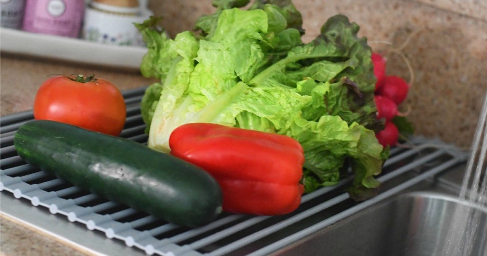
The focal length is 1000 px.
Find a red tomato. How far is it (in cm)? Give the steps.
Pixel: (81, 103)
Endpoints: (36, 94), (126, 112)
Size in the image = sqrt((126 - 36)**2 + (112 - 94)**2) = 92 px
Physical size ~ 7.9 cm
Distance from the camera = focal length * physical size / size in the image = 1000 * 7.9 / 92 = 85.9 cm
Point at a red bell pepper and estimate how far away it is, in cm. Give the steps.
Pixel: (245, 165)
Endpoints: (173, 132), (302, 192)
Size in the image = sqrt((302 - 173)**2 + (192 - 132)**2) = 142 px
Physical size ~ 11.2 cm
Distance from the camera = focal length * physical size / size in the image = 1000 * 11.2 / 142 = 78.9 cm
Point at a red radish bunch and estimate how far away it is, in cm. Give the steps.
Pixel: (388, 99)
Endpoints: (380, 54), (391, 146)
Size in the image = sqrt((391 - 380)**2 + (146 - 54)**2) = 93 px
Physical size ~ 8.9 cm
Distance from the camera = focal length * physical size / size in the image = 1000 * 8.9 / 93 = 95.7 cm
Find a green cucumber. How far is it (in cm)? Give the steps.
Pixel: (121, 171)
Endpoints: (16, 133), (221, 208)
Size in the image = sqrt((221 - 16)**2 + (208 - 133)**2) = 218 px
Physical size ~ 16.6 cm
Distance from the camera = focal length * physical size / size in the image = 1000 * 16.6 / 218 = 76.1 cm
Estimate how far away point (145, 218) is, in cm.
77.3
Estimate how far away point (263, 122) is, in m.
0.82
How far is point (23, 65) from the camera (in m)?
1.11
